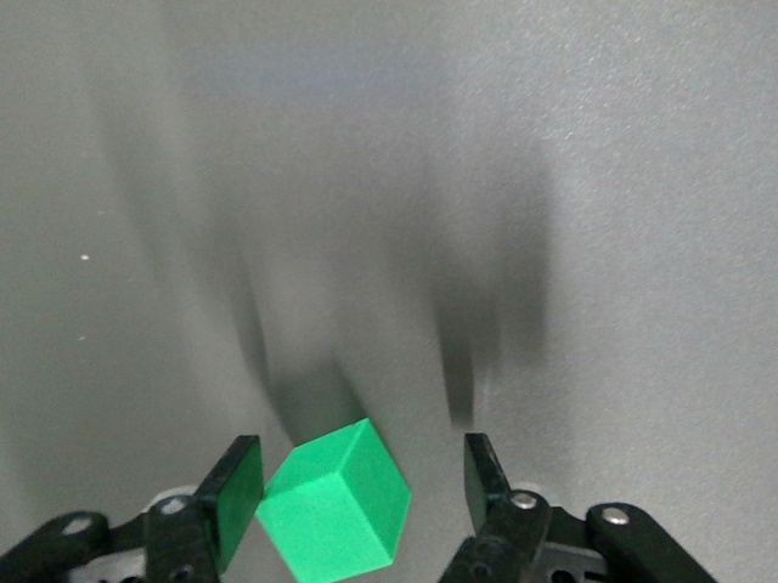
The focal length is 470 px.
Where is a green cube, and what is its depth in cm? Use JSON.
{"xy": [333, 509], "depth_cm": 13.8}
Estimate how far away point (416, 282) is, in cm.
15.6
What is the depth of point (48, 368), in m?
0.197
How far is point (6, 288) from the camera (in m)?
0.192
